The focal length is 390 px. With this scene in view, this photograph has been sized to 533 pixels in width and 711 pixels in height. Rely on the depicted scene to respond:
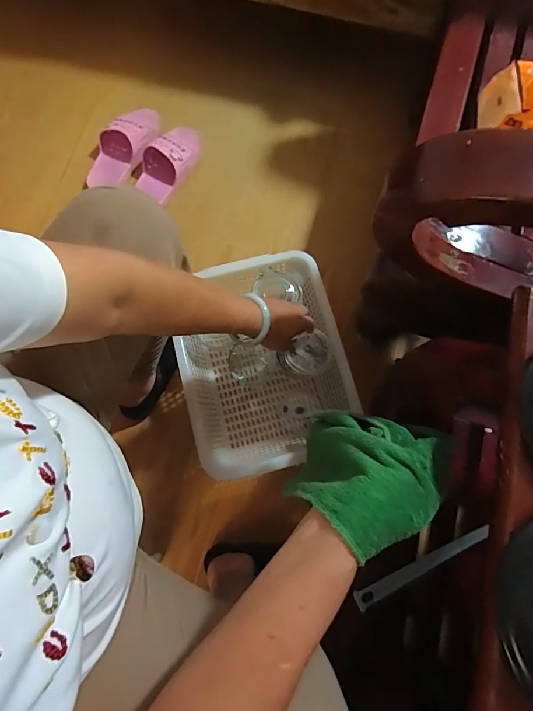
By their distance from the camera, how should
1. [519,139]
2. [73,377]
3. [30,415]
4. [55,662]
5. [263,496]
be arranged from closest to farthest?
[55,662] → [30,415] → [519,139] → [73,377] → [263,496]

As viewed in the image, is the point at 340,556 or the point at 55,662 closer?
the point at 55,662

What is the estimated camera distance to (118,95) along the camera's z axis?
98.7 cm

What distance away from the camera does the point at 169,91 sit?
99.8cm

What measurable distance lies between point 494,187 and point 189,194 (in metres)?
0.731

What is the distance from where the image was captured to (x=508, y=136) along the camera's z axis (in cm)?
33.3

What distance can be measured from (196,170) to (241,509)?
2.526 ft

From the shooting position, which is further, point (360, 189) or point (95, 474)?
point (360, 189)

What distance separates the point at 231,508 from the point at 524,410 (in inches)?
22.86

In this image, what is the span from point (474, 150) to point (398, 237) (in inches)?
5.08

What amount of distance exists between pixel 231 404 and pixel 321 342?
232 millimetres

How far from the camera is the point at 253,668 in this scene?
10.69 inches

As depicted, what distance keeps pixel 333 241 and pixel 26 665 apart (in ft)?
2.758

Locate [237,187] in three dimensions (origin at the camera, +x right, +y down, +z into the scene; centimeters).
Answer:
(-7.1, -40.3, 92.8)

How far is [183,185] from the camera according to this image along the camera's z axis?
0.912m

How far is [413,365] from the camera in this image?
1.985ft

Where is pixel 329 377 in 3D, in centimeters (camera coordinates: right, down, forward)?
(13.0, 4.6, 79.7)

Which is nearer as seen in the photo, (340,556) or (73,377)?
(340,556)

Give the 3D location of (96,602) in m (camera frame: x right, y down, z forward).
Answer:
(-0.144, 0.209, 0.328)

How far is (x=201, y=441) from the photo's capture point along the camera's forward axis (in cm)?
72.9

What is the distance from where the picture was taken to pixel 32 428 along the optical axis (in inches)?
10.53

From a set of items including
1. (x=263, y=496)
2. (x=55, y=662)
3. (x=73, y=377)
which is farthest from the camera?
(x=263, y=496)

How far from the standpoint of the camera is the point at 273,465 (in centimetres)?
67.8
